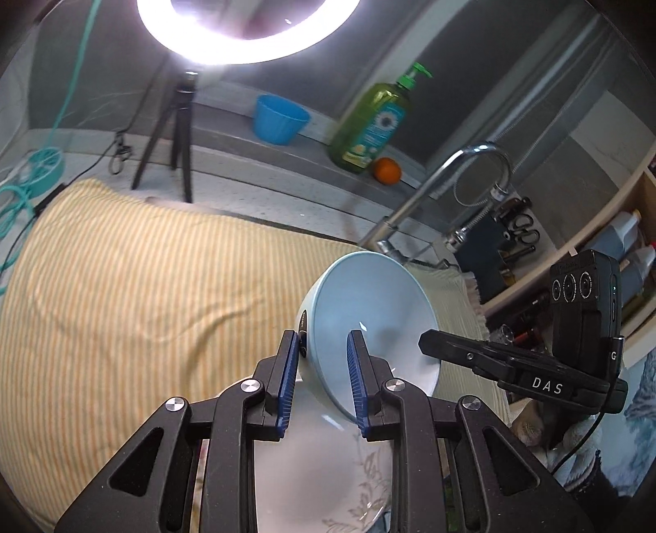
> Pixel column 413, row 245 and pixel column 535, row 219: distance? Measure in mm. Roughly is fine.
about 403 mm
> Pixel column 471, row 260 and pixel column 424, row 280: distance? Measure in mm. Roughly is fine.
about 253 mm
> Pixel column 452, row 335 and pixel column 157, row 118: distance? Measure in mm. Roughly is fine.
about 514 mm
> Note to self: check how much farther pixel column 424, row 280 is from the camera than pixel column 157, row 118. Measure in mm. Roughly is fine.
about 210 mm
